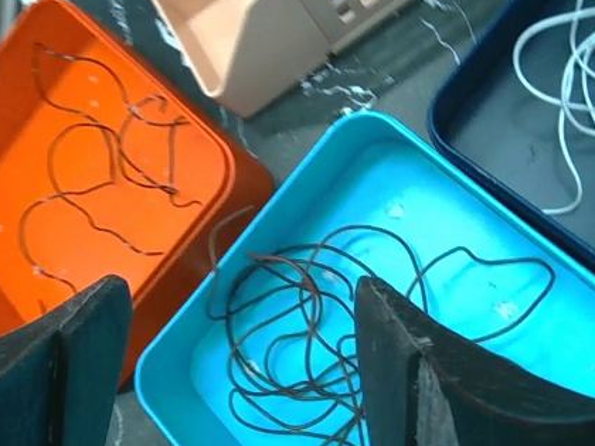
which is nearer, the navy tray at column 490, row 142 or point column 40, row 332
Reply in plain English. Point column 40, row 332 is closest.
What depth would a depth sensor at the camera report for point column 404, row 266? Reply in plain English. Close to 32.2 centimeters.
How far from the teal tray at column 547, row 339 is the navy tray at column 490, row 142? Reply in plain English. It's about 10.0 centimeters.
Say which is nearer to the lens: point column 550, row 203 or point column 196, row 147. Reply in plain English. It looks like point column 550, row 203 is nearer.
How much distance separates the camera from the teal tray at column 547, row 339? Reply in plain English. The camera is 29.5 centimeters from the teal tray at column 547, row 339.
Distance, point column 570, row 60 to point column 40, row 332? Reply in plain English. It's about 26.2 centimeters.
